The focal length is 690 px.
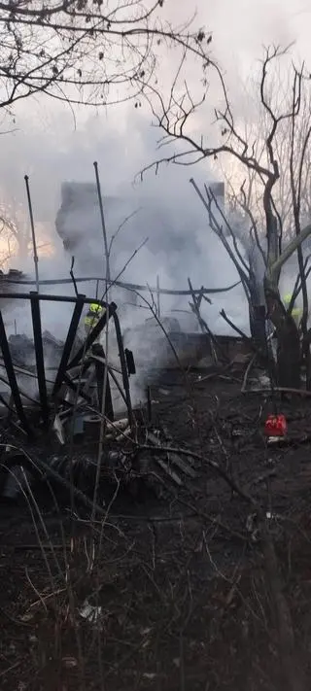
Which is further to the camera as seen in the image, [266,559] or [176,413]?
[176,413]

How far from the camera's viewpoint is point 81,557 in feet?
11.2

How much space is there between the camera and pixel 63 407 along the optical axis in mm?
6016

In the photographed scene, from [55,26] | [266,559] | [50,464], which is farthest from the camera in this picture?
[50,464]

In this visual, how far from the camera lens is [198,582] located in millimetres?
3307

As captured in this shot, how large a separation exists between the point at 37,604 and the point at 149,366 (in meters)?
7.99

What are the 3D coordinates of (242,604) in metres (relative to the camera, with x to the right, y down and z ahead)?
(0.37, 1.11, 2.97)

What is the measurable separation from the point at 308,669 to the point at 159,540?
171 cm

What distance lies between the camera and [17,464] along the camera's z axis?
4.95 meters

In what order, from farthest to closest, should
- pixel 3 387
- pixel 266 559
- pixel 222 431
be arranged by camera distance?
pixel 3 387
pixel 222 431
pixel 266 559

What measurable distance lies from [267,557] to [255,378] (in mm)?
8336

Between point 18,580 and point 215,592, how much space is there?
1198 mm

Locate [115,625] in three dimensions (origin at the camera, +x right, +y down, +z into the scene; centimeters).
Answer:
(-18, 128, 314)

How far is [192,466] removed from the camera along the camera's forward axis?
573 cm

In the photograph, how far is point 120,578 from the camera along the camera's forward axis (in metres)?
3.52

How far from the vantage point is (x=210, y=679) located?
263 cm

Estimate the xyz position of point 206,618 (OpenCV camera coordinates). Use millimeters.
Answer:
(224, 1197, 3018)

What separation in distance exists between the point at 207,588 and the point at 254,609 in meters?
0.44

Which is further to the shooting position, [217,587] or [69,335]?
[69,335]

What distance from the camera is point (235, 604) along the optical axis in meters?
3.06

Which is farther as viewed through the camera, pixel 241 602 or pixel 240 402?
pixel 240 402

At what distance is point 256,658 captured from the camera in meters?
2.59

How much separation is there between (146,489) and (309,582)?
2.19 meters
